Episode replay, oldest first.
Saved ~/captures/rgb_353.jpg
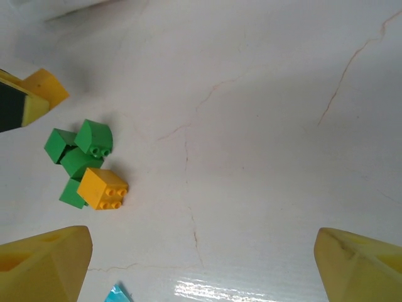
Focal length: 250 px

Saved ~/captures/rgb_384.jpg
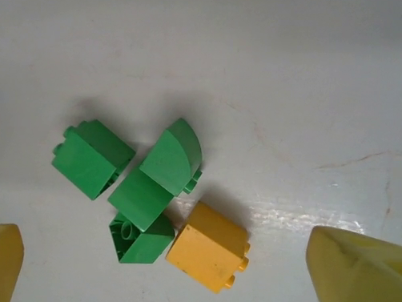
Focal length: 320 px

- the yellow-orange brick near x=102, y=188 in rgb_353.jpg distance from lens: 0.255 m
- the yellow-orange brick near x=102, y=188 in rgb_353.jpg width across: 0.049 m
